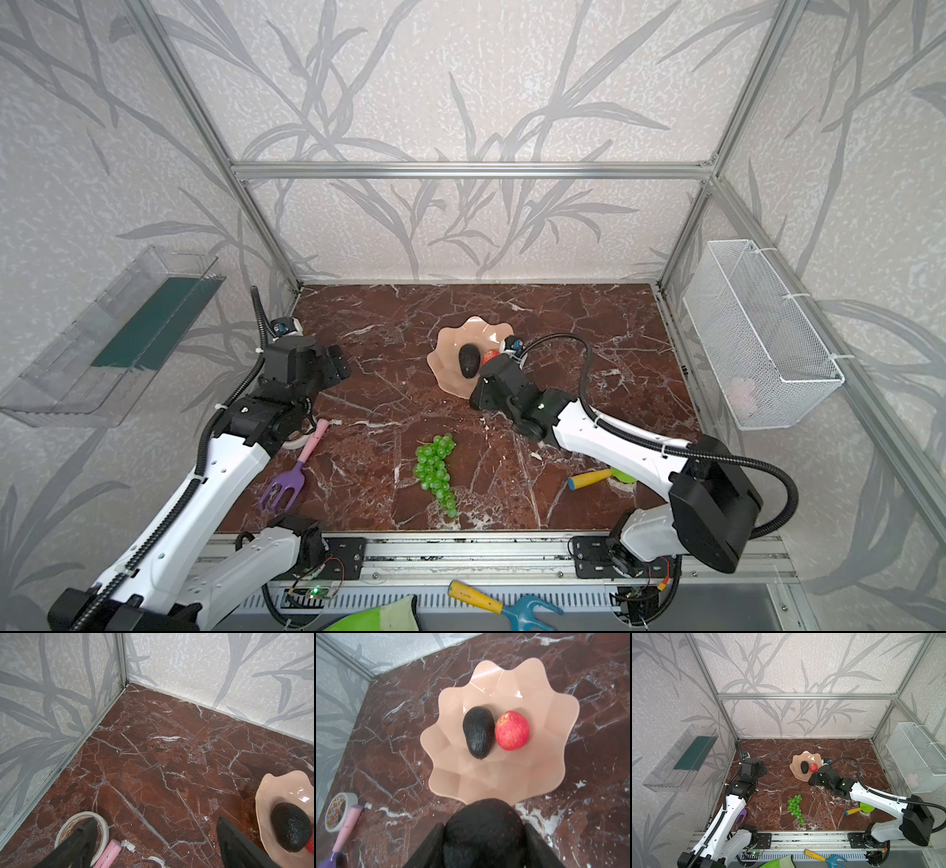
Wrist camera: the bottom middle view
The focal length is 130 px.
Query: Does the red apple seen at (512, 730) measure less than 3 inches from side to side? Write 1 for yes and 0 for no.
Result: 1
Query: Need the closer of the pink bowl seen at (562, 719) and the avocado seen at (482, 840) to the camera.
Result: the avocado
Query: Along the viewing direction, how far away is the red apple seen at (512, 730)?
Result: approx. 8.1 inches
